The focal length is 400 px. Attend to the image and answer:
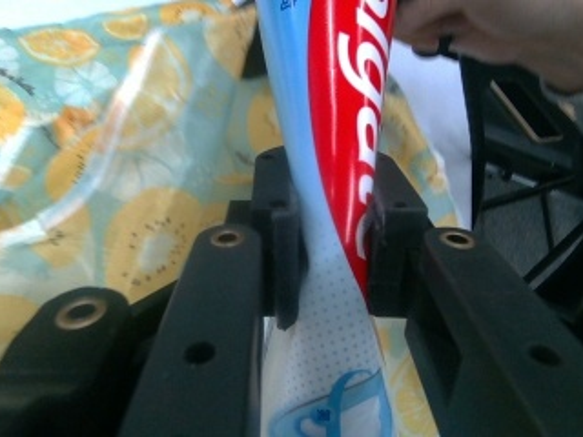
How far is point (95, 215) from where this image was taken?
0.149 meters

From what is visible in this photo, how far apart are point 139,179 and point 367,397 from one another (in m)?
0.112

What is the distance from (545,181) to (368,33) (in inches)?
35.67

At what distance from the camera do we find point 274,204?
0.288 feet

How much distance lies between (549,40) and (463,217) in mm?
135

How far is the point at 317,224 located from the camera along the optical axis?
3.64 inches

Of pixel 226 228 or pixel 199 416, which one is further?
pixel 226 228

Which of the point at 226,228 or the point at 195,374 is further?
the point at 226,228

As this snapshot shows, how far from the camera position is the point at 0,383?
0.171ft

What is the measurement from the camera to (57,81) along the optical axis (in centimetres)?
27.1

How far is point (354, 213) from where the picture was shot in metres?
0.092

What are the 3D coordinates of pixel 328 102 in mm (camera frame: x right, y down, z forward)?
(9, -27, 92)

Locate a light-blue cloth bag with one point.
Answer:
(44, 137)

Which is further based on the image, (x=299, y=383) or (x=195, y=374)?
(x=299, y=383)

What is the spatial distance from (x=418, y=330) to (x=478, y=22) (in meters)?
0.179

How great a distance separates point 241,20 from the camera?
153 millimetres

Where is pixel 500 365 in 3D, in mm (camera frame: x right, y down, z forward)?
(27, 19, 51)

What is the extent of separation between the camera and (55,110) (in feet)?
0.871
